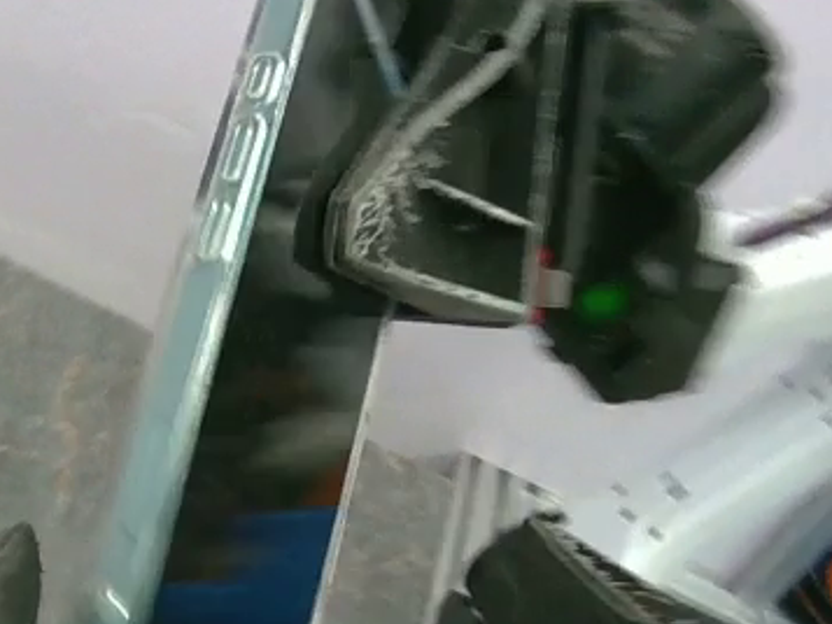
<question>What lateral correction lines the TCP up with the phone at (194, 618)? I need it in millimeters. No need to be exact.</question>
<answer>14mm to the left</answer>
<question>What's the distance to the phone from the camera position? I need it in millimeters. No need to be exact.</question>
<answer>roughly 151mm</answer>
